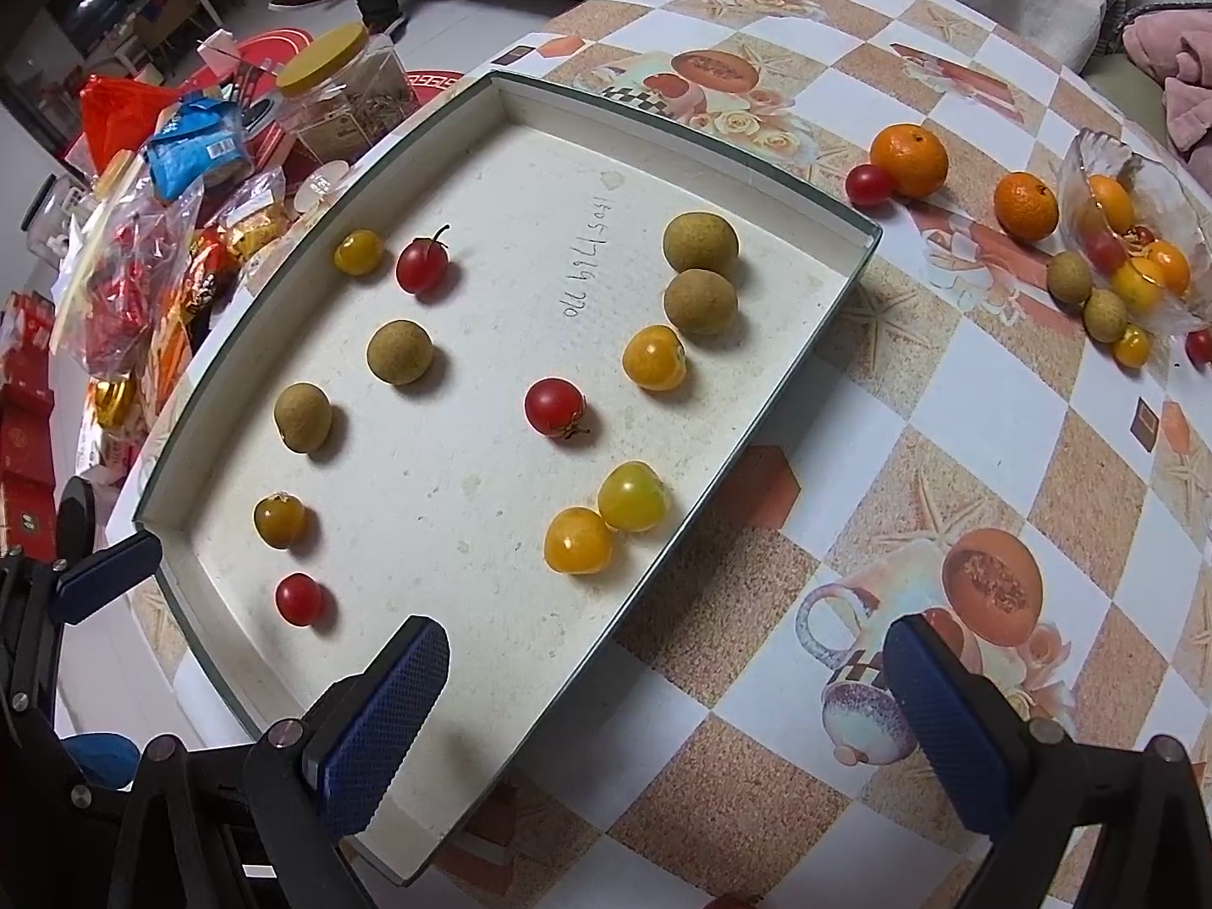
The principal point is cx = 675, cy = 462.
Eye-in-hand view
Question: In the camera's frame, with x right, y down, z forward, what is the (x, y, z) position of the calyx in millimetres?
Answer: (-31, -14, 173)

